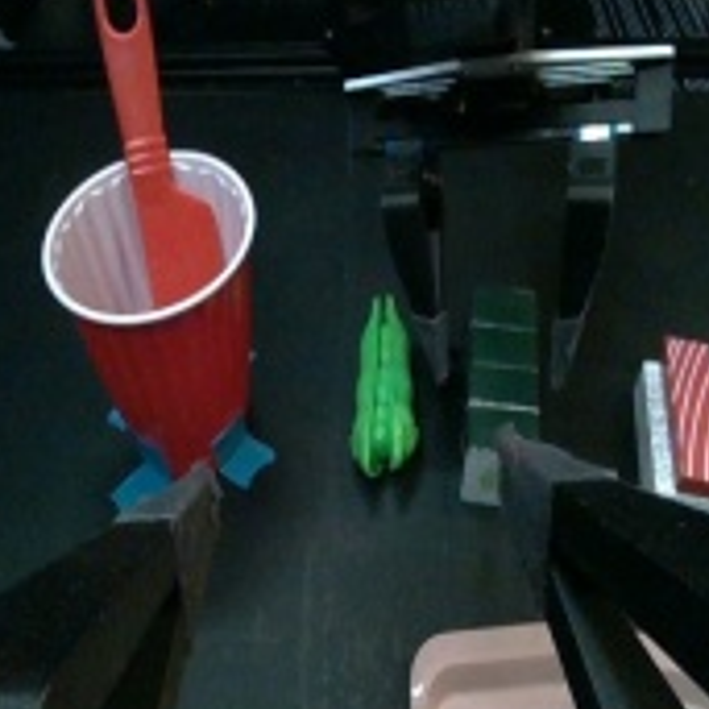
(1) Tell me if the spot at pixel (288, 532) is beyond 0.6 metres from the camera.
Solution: no
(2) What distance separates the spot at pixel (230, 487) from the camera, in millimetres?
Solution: about 360 millimetres
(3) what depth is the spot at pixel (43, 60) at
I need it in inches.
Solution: about 24.2 inches
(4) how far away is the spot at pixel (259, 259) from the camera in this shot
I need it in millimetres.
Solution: about 463 millimetres
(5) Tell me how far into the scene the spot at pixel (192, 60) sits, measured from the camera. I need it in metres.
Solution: about 0.602 metres
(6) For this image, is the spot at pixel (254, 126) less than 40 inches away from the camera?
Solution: yes
